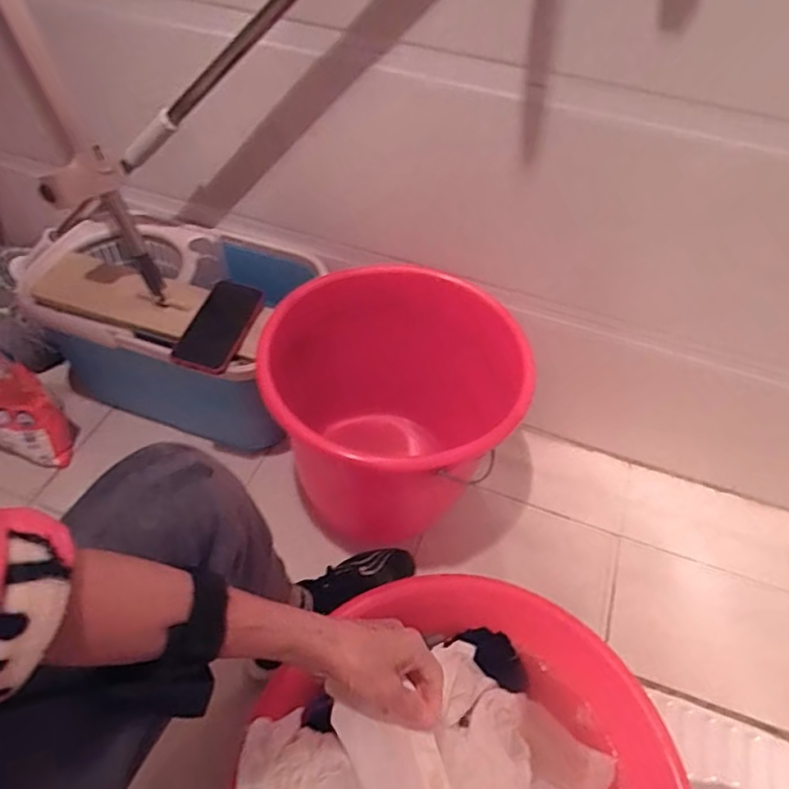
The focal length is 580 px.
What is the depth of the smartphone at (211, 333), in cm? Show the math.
Opposite edges: (249, 286), (194, 368)
Real span parallel to the image plane ≈ 14.3 cm
Span in pixels = √((249 - 194)² + (368 - 286)²) = 99 px
Distance = focal length × real span / span in pixels = 580 × 14.3 / 99 = 83.8 cm
